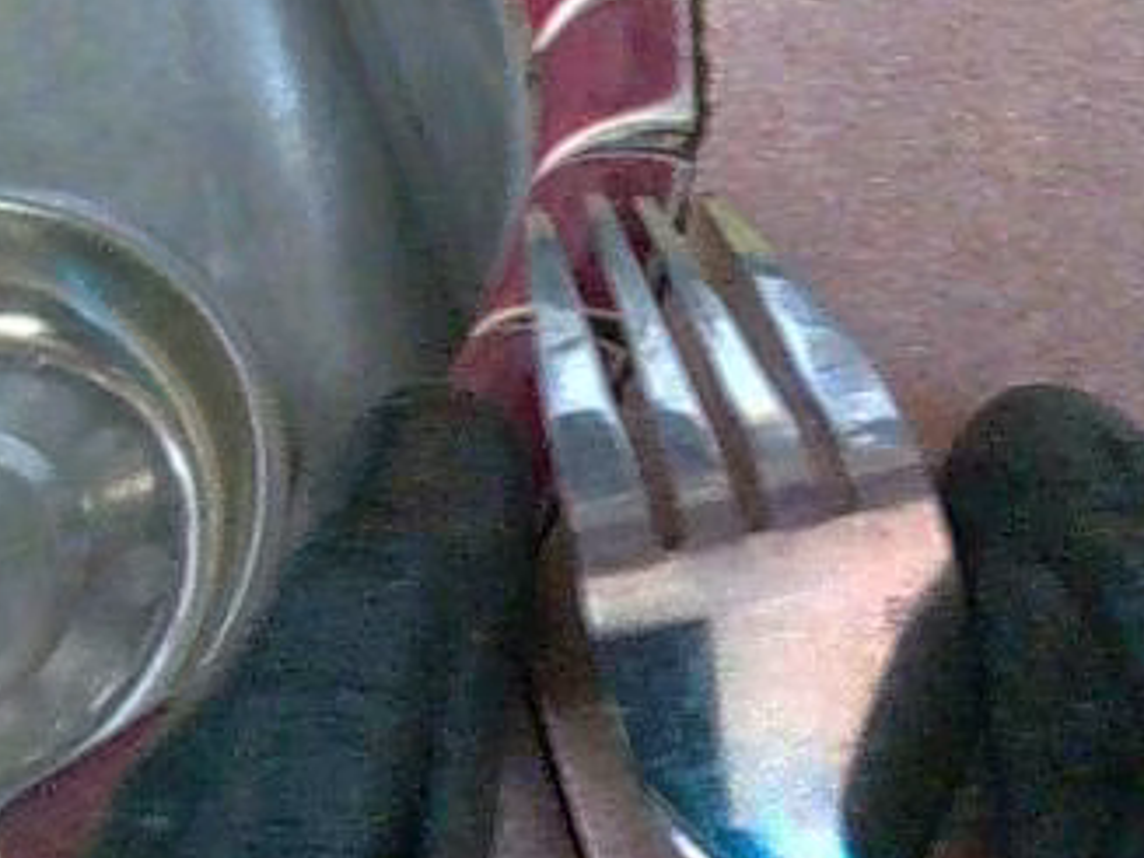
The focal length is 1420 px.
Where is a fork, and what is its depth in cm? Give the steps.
Location: (767, 583)
Endpoints: (624, 729), (953, 663)
Size in pixels = √((953 − 624)² + (729 − 663)²) = 336 px
Real size ≈ 2.1 cm
Distance from the camera = focal length × real size / size in pixels = 1420 × 2.1 / 336 = 8.9 cm
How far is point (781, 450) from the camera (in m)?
0.097
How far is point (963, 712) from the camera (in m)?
0.089
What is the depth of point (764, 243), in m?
0.114
